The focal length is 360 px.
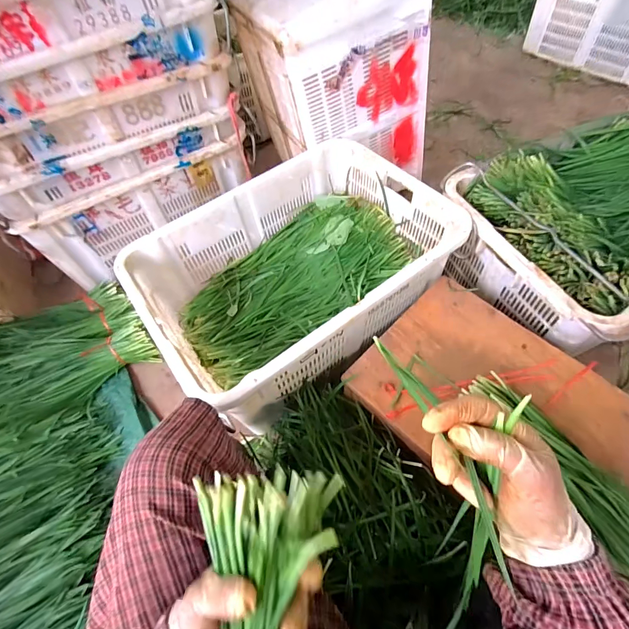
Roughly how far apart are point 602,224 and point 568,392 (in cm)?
38.2

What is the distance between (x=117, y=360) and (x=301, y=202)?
2.167ft

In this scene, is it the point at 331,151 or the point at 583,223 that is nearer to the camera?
the point at 583,223

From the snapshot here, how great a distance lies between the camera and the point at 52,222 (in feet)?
2.861

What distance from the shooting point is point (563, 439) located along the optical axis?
56.8 cm

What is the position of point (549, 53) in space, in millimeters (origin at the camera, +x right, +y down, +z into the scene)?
(1097, -1219, 1667)

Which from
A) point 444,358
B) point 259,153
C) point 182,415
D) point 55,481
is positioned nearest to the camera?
point 182,415

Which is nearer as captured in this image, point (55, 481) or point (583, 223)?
point (583, 223)

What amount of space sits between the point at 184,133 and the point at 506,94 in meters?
1.458

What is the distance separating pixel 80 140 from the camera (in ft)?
2.595

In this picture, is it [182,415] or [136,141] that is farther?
[136,141]

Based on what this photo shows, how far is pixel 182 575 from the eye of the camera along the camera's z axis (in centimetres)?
37.0

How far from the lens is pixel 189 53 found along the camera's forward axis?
790 millimetres

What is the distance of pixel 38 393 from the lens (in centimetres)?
91.3

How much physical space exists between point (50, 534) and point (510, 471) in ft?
2.950

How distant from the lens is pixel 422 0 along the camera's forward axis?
796mm

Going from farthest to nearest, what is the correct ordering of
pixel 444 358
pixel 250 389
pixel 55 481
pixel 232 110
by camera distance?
pixel 232 110 → pixel 55 481 → pixel 444 358 → pixel 250 389

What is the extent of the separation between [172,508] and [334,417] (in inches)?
15.51

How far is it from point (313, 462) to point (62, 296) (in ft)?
3.697

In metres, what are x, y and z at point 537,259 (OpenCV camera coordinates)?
(0.454, -0.110, 0.723)

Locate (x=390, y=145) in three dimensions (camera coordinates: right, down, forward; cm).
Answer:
(23.0, -51.1, 108.3)

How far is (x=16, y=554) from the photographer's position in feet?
2.331

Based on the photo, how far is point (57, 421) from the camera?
0.879 metres
